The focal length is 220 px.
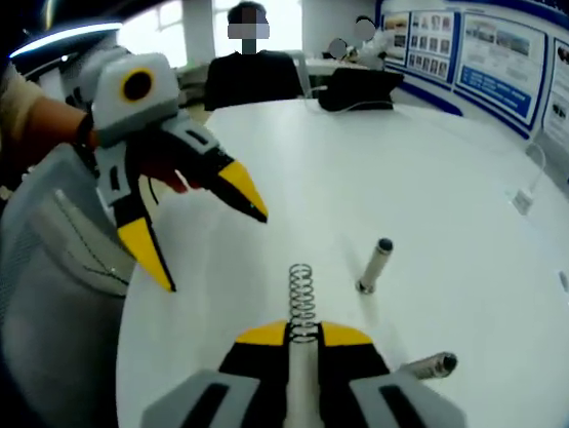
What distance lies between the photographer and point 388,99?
0.520m

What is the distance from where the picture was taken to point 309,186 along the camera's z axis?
266 millimetres

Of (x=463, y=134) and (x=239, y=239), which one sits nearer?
(x=239, y=239)

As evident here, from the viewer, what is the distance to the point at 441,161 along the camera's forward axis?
311 mm

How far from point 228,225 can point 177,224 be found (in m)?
0.066

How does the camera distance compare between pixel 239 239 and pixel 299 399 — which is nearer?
pixel 299 399

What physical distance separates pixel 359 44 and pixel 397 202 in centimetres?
473.6

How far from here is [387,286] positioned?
0.161m

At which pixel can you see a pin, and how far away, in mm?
(373, 265), 135 mm

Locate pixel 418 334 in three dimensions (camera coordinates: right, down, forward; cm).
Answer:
(10.4, 9.5, 12.6)

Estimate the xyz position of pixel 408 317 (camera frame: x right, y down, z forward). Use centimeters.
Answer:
(9.9, 8.4, 13.8)

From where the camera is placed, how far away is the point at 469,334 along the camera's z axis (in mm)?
112

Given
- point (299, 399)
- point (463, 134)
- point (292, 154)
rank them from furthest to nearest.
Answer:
point (463, 134) > point (292, 154) > point (299, 399)

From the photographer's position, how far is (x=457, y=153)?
1.118 feet

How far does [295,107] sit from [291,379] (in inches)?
22.30

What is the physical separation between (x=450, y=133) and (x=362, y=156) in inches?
14.31

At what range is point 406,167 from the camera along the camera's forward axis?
0.292 metres

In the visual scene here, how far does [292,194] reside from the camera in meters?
0.256

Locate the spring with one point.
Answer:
[301,296]

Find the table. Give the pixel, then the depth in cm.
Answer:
(271, 162), 31.3 cm
